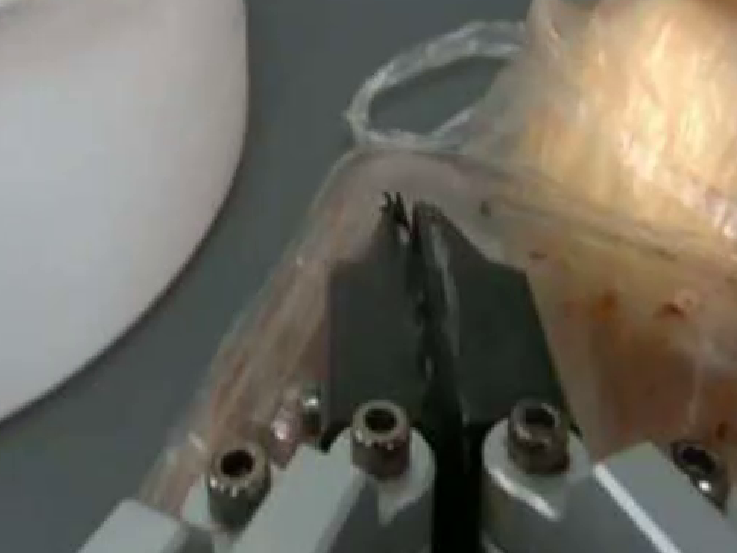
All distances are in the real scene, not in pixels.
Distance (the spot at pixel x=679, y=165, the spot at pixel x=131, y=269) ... 13.6 centimeters.
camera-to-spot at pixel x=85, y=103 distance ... 15.1 centimeters.
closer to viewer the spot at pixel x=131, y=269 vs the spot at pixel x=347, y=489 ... The spot at pixel x=347, y=489.
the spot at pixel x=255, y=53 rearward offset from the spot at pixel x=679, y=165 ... 11.9 centimeters.
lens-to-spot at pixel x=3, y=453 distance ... 17.8 centimeters.
